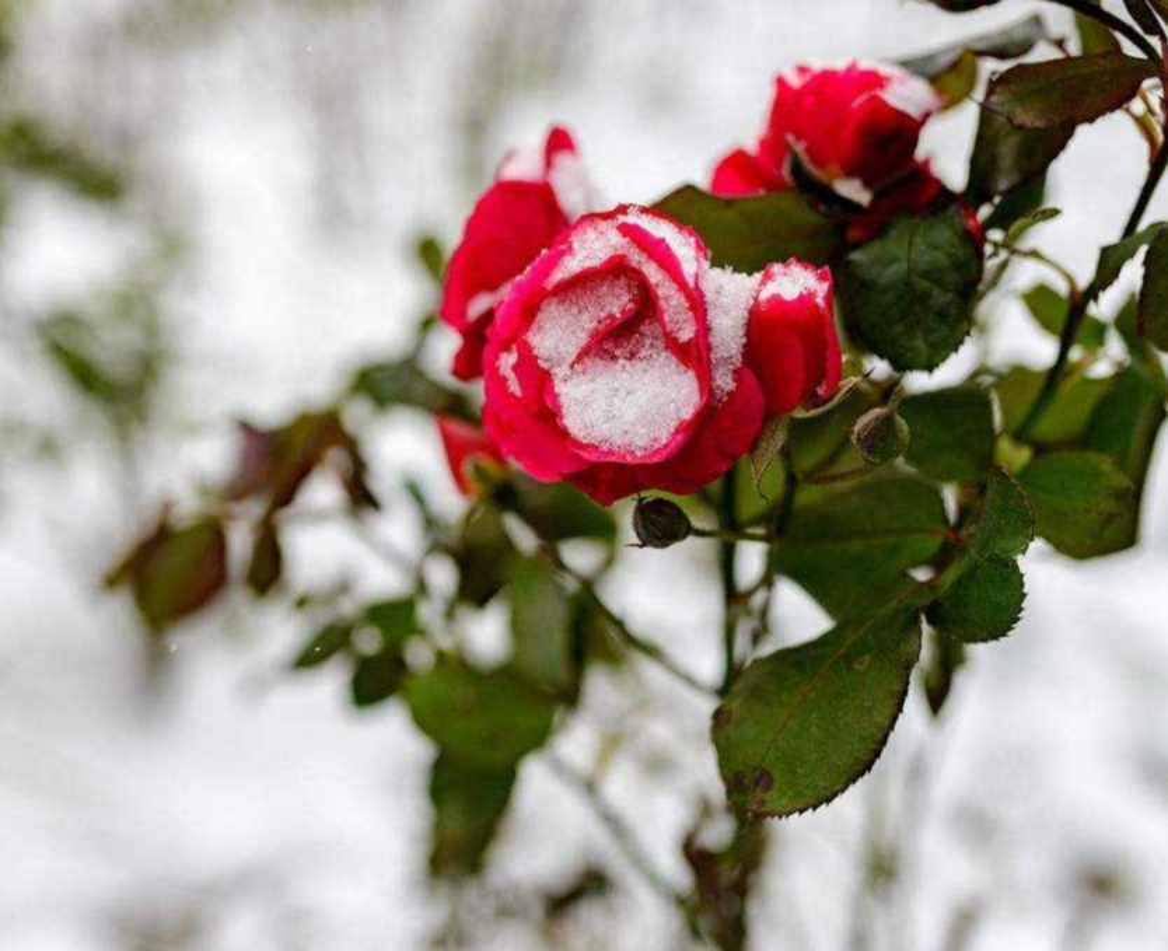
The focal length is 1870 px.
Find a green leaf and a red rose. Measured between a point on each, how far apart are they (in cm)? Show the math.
Green leaf: pixel (814, 715), depth: about 31.0 cm
Red rose: pixel (629, 360), depth: about 29.7 cm
Difference in the image plane: about 6.6 cm
Depth difference = 31.0 - 29.7 = 1.3 cm
Distance = sqrt(difference in the image plane^2 + depth difference^2) = sqrt(6.6^2 + 1.3^2) = 6.7 cm
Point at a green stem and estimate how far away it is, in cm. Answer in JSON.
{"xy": [1088, 299], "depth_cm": 32.9}
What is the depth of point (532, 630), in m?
0.425
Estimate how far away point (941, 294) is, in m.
0.321
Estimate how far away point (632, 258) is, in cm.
29.5
